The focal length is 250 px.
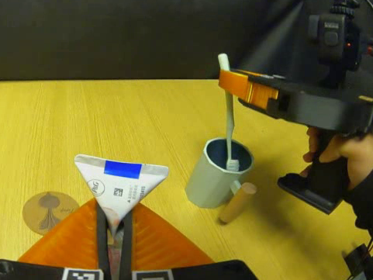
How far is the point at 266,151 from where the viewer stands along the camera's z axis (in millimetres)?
492

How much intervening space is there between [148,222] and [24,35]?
0.563 metres

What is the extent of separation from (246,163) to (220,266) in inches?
9.19

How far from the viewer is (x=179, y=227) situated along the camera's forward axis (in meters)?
0.296

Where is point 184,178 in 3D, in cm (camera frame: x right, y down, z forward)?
(-0.2, 6.4, 36.7)

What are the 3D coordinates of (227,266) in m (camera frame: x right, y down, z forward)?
(0.018, 0.053, 0.080)

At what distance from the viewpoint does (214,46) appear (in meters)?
0.700

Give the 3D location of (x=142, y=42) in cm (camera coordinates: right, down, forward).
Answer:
(-10.5, -28.9, 59.5)

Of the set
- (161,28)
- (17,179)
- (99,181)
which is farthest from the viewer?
(161,28)

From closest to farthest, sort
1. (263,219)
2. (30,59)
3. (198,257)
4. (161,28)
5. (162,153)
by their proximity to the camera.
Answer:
(198,257)
(263,219)
(162,153)
(30,59)
(161,28)

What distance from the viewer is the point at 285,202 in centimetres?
37.8

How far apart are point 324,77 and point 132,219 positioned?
92.8cm

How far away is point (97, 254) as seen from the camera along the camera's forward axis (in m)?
0.086

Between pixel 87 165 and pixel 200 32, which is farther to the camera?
pixel 200 32

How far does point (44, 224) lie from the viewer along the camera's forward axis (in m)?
0.241

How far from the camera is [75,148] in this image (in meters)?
0.355

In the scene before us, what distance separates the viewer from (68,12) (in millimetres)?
447

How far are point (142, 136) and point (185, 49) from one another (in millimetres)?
378

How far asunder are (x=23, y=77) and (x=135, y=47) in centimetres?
31.1

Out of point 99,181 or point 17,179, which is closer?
point 99,181

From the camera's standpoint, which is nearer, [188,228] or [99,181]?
[99,181]

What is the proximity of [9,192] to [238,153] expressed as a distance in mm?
302

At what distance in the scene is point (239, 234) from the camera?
0.309m
